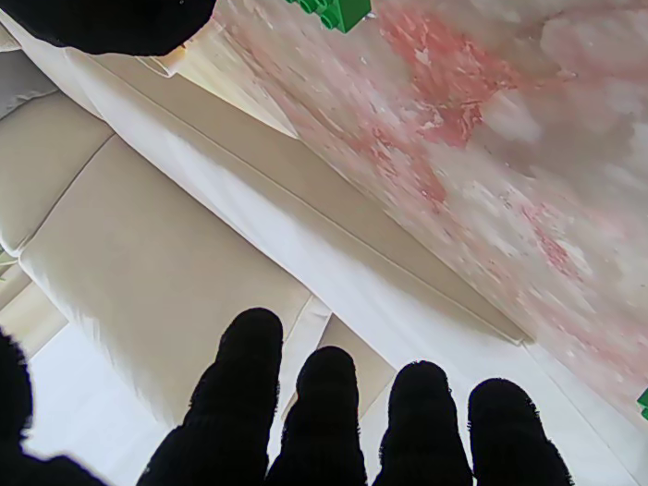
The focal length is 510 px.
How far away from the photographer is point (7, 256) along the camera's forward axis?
2.063 ft

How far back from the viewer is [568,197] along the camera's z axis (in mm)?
258

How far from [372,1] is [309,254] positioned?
36.2 cm

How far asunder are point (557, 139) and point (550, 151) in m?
0.01

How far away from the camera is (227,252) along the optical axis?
0.60 meters

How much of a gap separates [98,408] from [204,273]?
20.0cm

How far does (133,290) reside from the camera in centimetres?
59.6

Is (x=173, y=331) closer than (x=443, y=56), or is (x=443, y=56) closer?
(x=443, y=56)

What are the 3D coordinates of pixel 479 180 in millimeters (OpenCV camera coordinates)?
(96, -39, 324)

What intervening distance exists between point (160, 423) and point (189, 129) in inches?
14.24

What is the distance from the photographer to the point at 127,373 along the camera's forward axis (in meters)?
0.57

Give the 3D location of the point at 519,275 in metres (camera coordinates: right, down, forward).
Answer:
(0.151, 0.025, 0.408)

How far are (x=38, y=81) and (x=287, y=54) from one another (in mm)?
533

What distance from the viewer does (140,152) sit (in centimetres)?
65.0

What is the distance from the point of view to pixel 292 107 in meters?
0.50

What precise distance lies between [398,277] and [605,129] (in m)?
0.37

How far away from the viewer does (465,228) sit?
16.24 inches

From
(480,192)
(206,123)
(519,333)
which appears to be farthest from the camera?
(206,123)

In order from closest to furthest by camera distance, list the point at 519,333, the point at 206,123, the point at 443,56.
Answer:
1. the point at 443,56
2. the point at 519,333
3. the point at 206,123

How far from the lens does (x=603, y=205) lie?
0.794 feet

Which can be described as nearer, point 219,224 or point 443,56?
point 443,56

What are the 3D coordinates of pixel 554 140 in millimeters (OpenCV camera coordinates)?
(101, -45, 229)
